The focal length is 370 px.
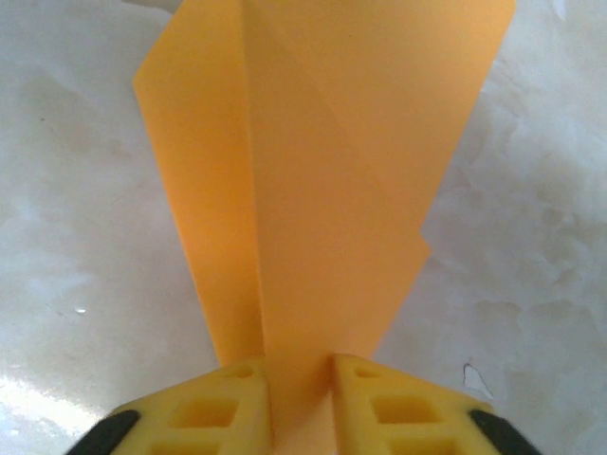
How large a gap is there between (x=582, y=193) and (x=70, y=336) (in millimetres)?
181

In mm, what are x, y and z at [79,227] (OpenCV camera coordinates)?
(-60, -1, 98)

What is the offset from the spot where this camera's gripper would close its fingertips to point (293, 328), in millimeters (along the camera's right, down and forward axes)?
(-3, -10, 2)

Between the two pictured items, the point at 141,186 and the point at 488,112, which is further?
the point at 488,112

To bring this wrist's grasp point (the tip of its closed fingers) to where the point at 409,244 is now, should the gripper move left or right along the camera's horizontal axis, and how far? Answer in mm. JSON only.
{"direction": "right", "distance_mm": 34}

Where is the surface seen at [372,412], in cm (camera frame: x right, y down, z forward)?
(1.2, 3.1, 6.4)

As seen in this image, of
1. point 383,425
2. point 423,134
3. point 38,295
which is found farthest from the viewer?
point 423,134

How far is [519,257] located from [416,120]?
62mm

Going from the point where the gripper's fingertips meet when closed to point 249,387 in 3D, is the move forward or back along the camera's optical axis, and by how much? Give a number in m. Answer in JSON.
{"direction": "back", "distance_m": 0.021}

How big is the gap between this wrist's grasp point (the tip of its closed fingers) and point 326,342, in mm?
11

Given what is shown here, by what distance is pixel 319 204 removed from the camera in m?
0.10

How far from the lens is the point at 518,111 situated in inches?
5.39

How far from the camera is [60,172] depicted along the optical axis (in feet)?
0.32

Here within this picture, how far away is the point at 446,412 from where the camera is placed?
0.06 meters

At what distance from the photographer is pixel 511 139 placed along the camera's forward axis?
0.445ft

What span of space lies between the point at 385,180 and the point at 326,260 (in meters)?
0.03

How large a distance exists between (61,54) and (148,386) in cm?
9.3

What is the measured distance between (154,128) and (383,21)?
80 millimetres

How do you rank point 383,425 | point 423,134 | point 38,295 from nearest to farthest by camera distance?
point 383,425, point 38,295, point 423,134

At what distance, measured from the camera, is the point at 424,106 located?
0.12 m

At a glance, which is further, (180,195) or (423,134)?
(423,134)

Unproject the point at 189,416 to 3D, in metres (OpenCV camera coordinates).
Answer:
(-0.021, 0.035, 0.070)

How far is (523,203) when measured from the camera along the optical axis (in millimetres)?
136

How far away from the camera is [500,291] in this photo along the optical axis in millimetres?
132

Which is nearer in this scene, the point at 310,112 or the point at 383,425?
the point at 383,425

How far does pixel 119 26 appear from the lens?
103mm

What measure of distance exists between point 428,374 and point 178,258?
0.09 metres
